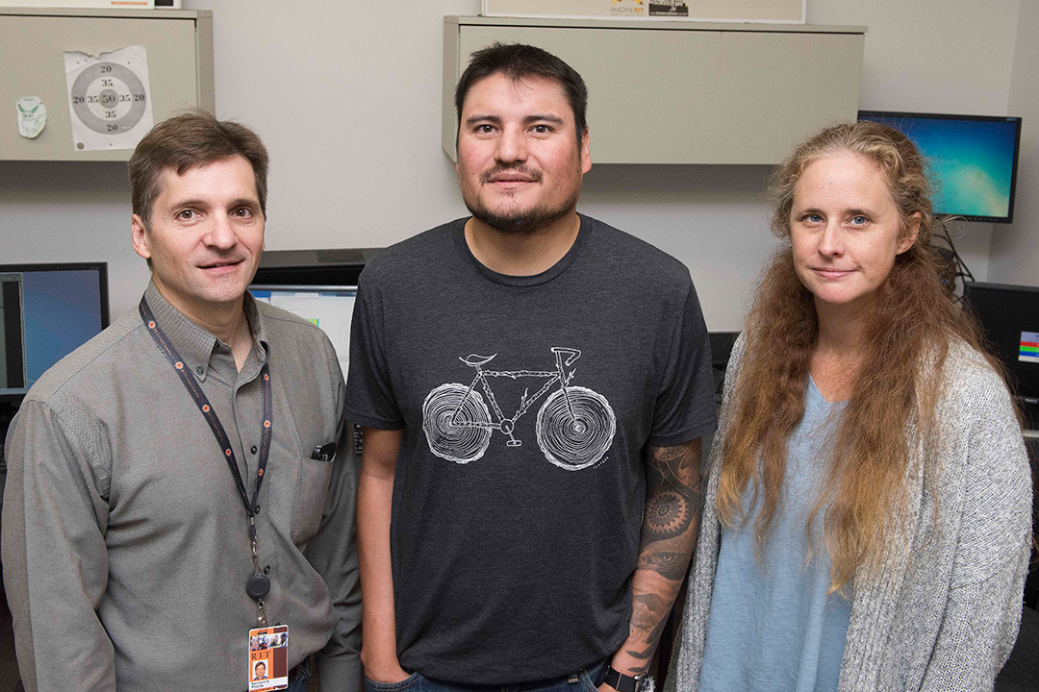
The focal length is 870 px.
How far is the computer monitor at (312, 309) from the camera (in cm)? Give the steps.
Endpoints: (251, 292), (356, 292)
True span ≈ 25.4 cm
Span in pixels = 356 - 251 = 105 px
Distance = focal length × true span / span in pixels = 870 × 25.4 / 105 = 210.5 cm
